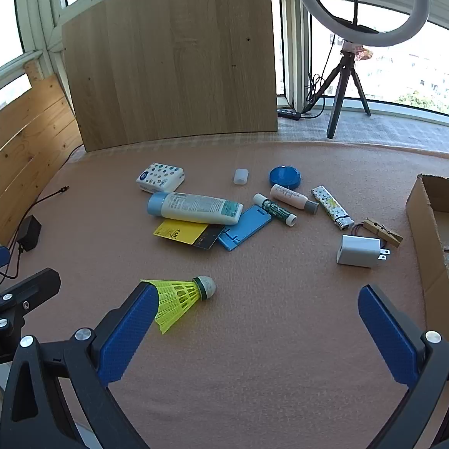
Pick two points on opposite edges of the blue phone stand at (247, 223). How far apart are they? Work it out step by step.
Physical size ≈ 7.7 cm
Opposite edges: (222, 244), (265, 210)
Size in pixels = √((265 − 222)² + (244 − 210)²) = 55 px
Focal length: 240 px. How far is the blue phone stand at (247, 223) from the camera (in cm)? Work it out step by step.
Depth = focal length × physical size ÷ size in pixels = 240 × 7.7 ÷ 55 = 33.6 cm
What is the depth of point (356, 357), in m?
0.197
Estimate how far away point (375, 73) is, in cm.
50.7
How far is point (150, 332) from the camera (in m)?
0.230
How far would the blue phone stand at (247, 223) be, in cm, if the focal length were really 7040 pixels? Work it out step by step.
Depth = focal length × physical size ÷ size in pixels = 7040 × 7.7 ÷ 55 = 985.6 cm
